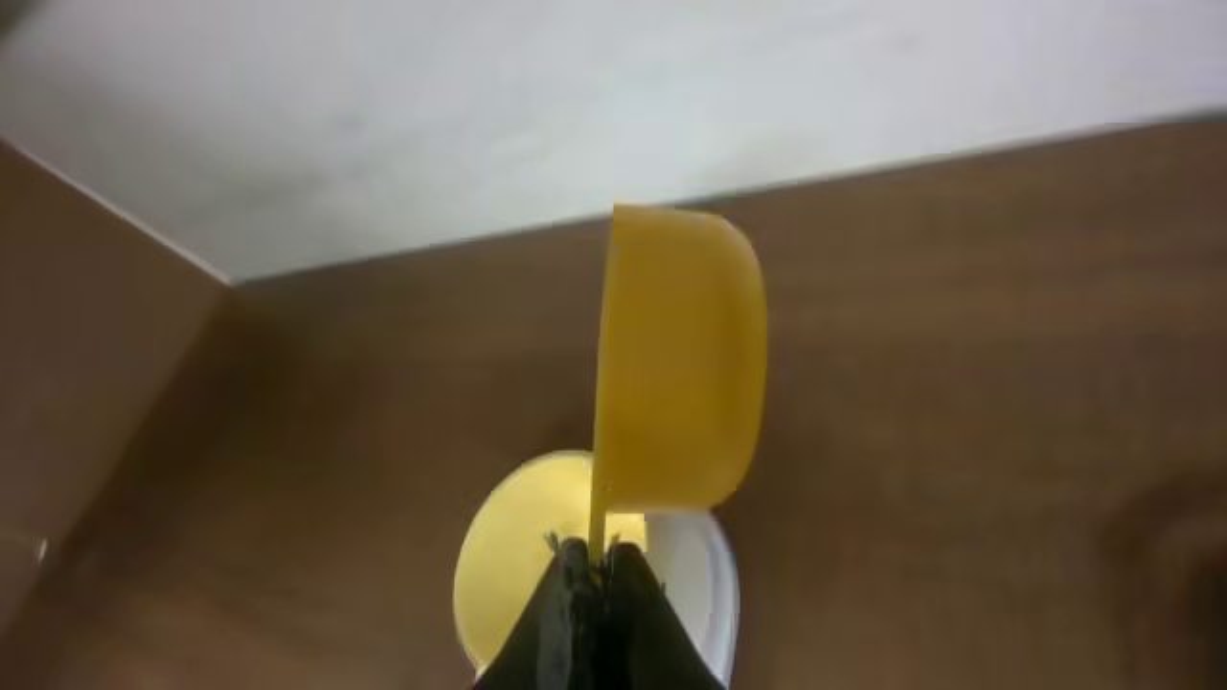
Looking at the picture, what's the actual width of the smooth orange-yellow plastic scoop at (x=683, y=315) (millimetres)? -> Approx. 28mm
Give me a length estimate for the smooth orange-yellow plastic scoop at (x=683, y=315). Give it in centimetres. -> Approx. 5.2cm
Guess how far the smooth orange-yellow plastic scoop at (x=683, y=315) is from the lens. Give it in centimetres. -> Approx. 10.1cm
